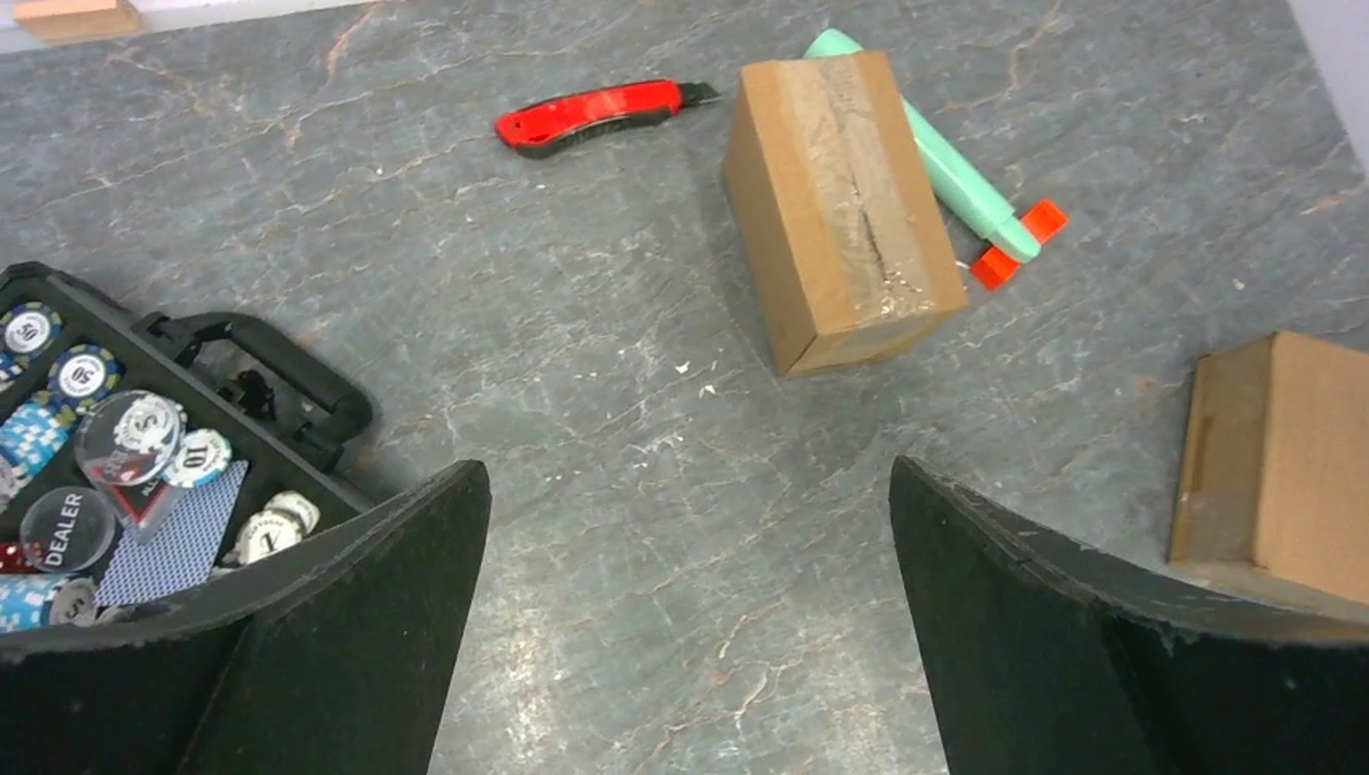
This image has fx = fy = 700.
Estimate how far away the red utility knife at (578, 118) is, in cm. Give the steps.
True span: about 15.9 cm
Endpoints: (504, 141), (699, 82)
Span in the image = sqrt((699 - 504)^2 + (141 - 82)^2) = 204 px
Depth = focal length * true span / span in the image = 700 * 15.9 / 204 = 54.6 cm
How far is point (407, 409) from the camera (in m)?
0.494
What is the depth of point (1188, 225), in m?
0.563
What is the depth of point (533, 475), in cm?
49.0
